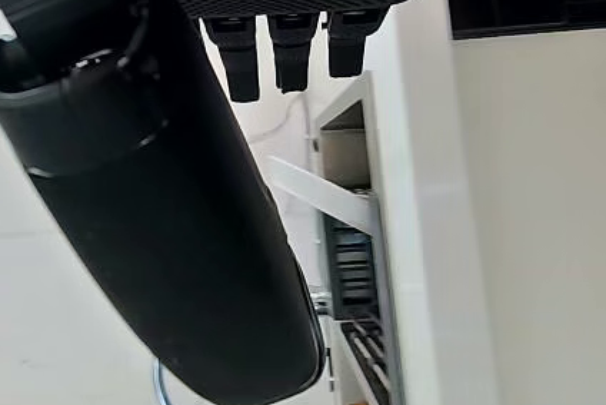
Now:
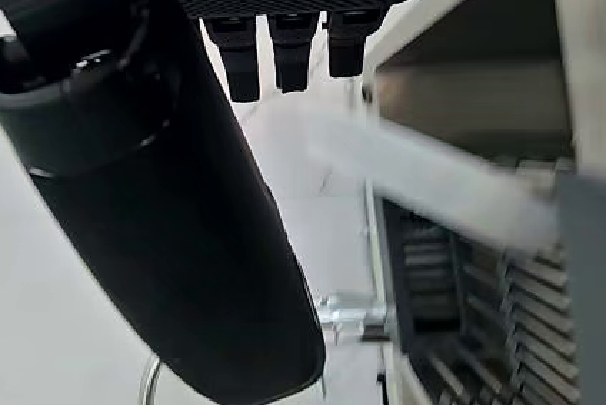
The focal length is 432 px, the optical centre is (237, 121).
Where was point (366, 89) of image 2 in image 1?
[315, 142]
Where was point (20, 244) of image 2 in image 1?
[61, 250]
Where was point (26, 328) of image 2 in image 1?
[62, 315]
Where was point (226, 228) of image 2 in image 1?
on the gripper
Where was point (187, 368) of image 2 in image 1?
on the gripper
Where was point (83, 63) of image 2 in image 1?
on the gripper
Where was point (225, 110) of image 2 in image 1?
on the gripper
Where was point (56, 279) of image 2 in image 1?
[87, 278]
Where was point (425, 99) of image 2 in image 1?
[351, 152]
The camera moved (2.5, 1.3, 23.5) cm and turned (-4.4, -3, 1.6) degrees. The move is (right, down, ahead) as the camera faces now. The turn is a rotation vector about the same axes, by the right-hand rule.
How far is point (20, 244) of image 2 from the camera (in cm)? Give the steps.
In image 1: (61, 250)
Lens distortion: small
With the camera's turn undone = (61, 250) rotated by (4.4, 3, -1.6) degrees = (93, 217)
Shift in x = 93 − 20 = 73 px
Pixels from centre = 93 − 237 = -144 px
Depth = (focal length × move right − pixels from centre × move ahead) / shift = (432 × 2.5 − (-144) × 23.5) / 73 = (1080 − (-3384)) / 73 = 4464 / 73 = 61.2 cm
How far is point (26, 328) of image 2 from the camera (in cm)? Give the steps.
In image 1: (62, 315)
Lens distortion: small
With the camera's turn undone = (62, 315) rotated by (4.4, 3, -1.6) degrees = (97, 277)
Shift in x = 97 − 26 = 71 px
Pixels from centre = 97 − 237 = -140 px
Depth = (focal length × move right − pixels from centre × move ahead) / shift = (432 × 2.5 − (-140) × 23.5) / 71 = (1080 − (-3290)) / 71 = 4370 / 71 = 61.5 cm
